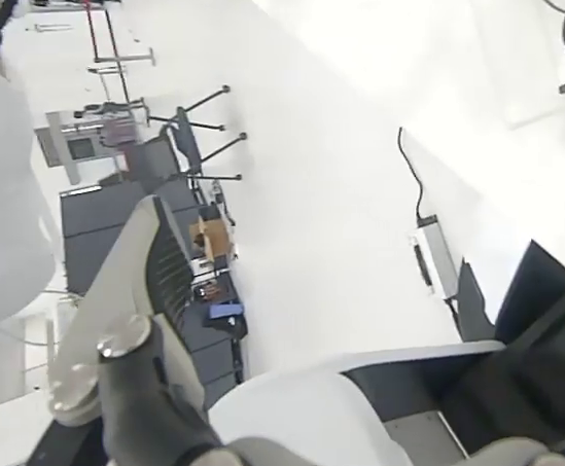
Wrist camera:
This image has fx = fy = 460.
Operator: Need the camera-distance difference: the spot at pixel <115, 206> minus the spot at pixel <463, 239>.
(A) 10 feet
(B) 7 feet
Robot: A
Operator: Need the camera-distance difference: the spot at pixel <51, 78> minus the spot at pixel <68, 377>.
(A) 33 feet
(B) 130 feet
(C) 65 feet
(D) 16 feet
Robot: D
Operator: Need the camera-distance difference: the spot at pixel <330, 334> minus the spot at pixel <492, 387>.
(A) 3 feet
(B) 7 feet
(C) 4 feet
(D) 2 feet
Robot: B
